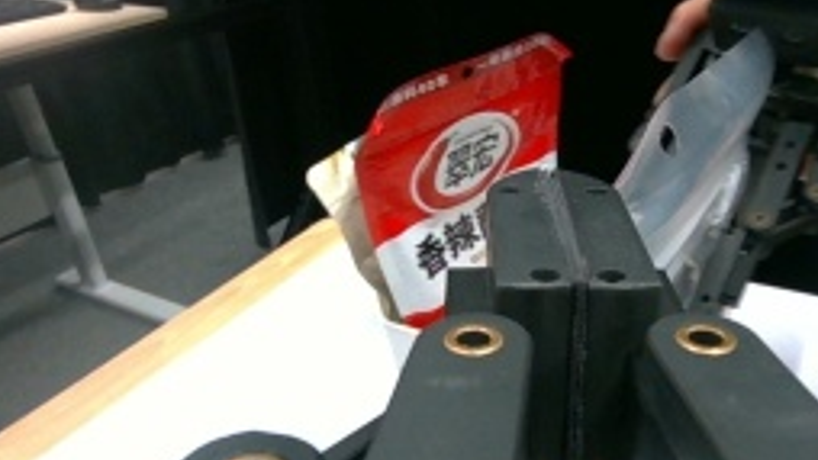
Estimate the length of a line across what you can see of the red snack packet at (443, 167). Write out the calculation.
Actual size ≈ 16.8 cm
Edges: (378, 259), (537, 36)
Size in pixels = √((537 - 378)² + (259 - 36)²) = 274 px
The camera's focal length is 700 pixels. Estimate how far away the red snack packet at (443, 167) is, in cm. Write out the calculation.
Depth = focal length · actual size / size in pixels = 700 · 16.8 / 274 = 42.9 cm
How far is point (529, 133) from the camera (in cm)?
47.5
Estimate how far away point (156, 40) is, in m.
1.285
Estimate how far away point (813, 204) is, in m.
0.247
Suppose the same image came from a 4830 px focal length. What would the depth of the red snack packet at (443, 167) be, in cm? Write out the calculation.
Depth = focal length · actual size / size in pixels = 4830 · 16.8 / 274 = 296.1 cm
